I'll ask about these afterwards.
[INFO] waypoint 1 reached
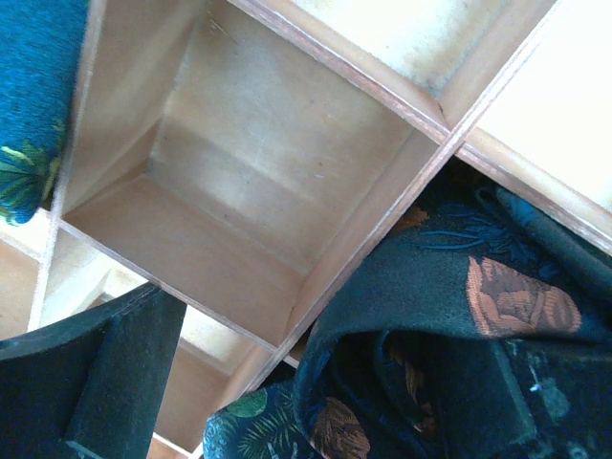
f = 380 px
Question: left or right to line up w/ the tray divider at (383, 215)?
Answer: Right

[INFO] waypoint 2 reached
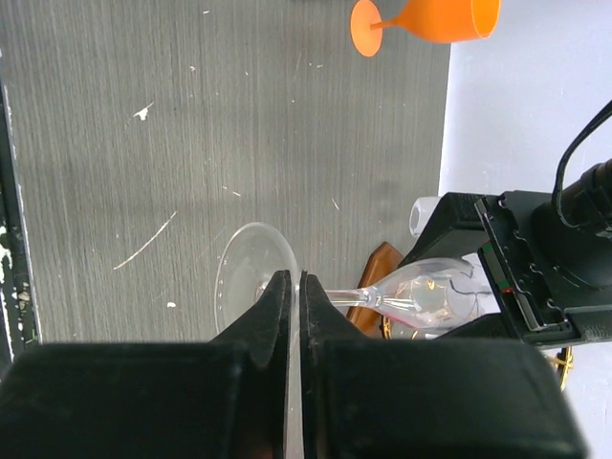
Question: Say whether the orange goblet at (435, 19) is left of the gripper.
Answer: No

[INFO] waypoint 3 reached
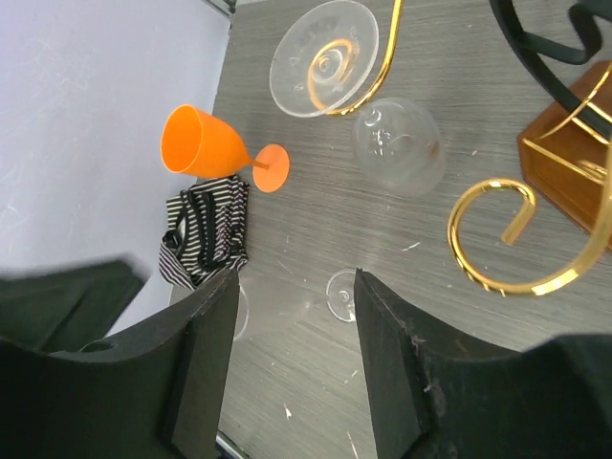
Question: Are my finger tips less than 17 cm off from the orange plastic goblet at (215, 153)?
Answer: No

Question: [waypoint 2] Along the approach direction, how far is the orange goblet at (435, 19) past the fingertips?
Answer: About 38.8 cm

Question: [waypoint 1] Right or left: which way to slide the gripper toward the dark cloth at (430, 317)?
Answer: Right

